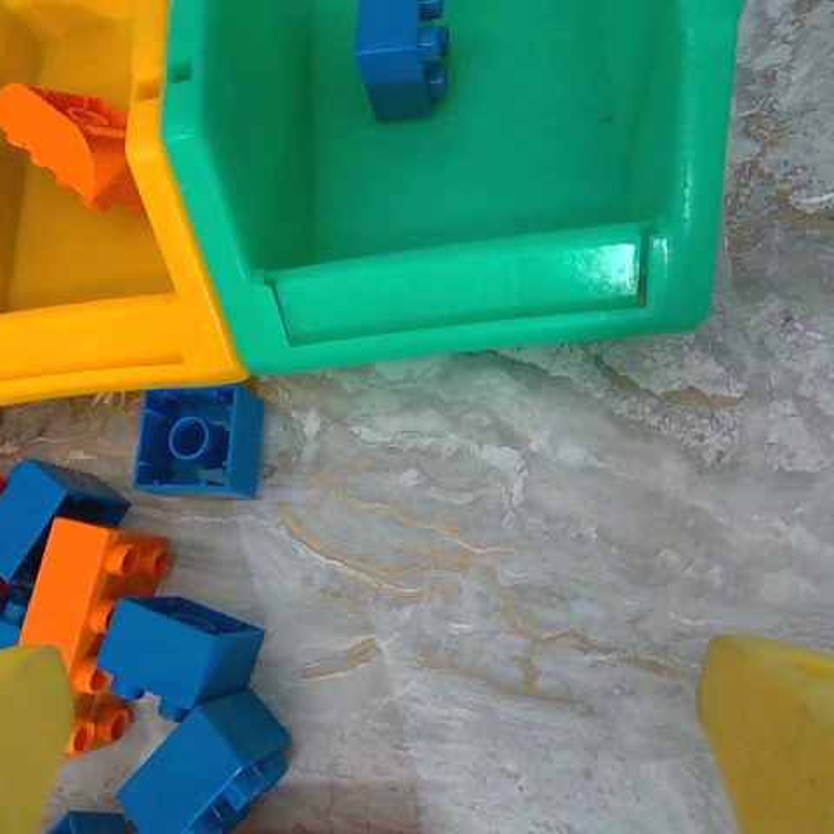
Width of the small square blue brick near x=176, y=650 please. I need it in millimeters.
41 millimeters

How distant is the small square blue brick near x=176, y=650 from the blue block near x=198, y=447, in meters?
0.062 meters

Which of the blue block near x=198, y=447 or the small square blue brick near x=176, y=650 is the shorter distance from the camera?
The small square blue brick

